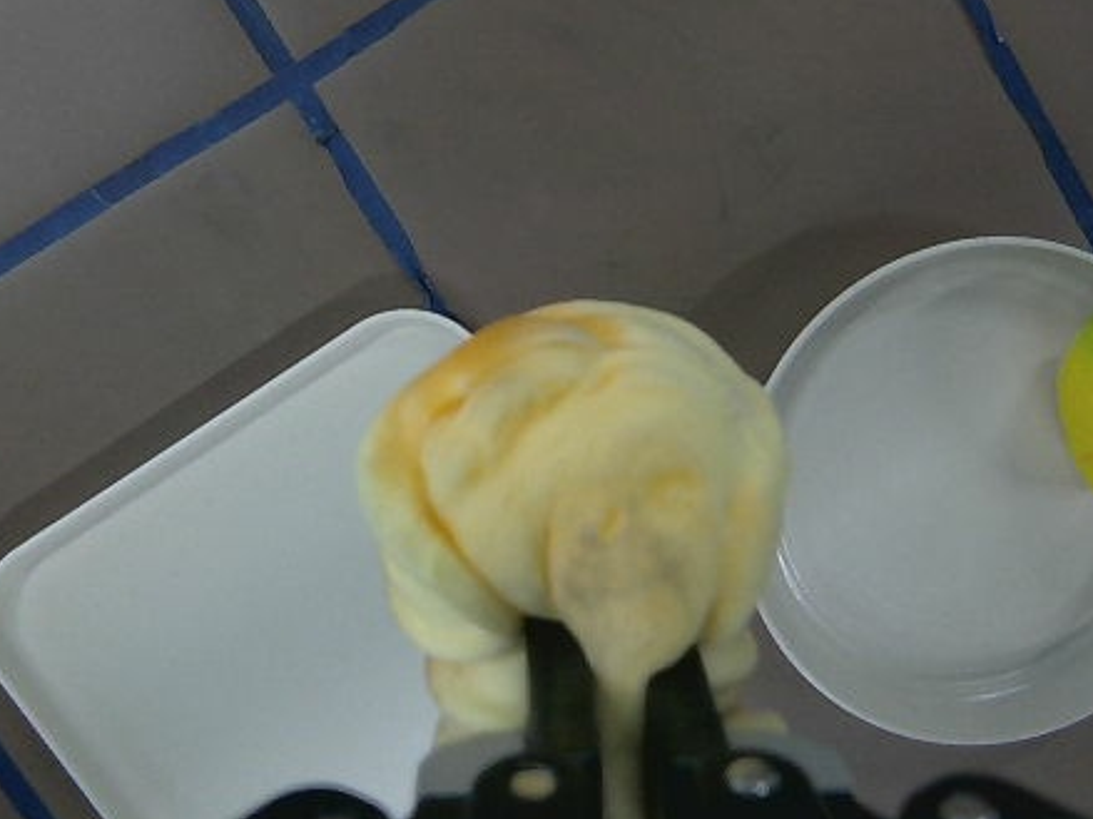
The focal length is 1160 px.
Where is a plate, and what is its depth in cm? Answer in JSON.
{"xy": [962, 598], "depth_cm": 46.9}
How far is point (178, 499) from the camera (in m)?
0.444
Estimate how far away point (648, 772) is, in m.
0.141
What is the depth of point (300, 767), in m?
0.456
